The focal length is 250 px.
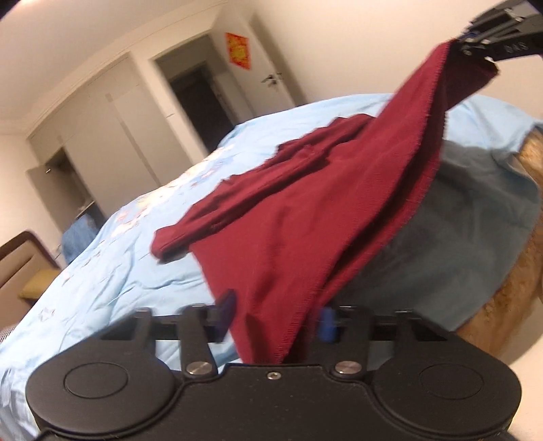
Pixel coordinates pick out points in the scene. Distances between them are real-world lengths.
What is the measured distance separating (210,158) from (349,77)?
1395mm

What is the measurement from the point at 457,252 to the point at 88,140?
347.9 cm

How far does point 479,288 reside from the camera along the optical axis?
15.5 centimetres

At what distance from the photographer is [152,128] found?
258.5 cm

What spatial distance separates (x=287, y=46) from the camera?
2140 mm

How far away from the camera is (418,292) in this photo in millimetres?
176

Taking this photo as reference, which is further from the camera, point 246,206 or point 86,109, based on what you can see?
point 86,109

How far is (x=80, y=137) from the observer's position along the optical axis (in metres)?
2.27

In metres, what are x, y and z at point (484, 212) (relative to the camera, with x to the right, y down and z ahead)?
(0.202, -0.021, 0.183)

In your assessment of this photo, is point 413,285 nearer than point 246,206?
Yes

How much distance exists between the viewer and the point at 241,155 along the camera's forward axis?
2.768 ft

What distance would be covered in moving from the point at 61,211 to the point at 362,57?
3.65 metres

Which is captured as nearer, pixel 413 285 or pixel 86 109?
pixel 413 285

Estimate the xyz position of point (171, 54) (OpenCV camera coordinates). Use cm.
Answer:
(-139.8, -240.8, 254.1)

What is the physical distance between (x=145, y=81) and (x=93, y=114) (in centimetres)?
77.3

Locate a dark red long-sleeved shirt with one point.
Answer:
[288, 221]

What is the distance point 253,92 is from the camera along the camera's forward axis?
2.63m

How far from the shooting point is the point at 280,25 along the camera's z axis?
194.5 centimetres

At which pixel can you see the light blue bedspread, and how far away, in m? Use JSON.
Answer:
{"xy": [119, 271], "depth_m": 0.458}
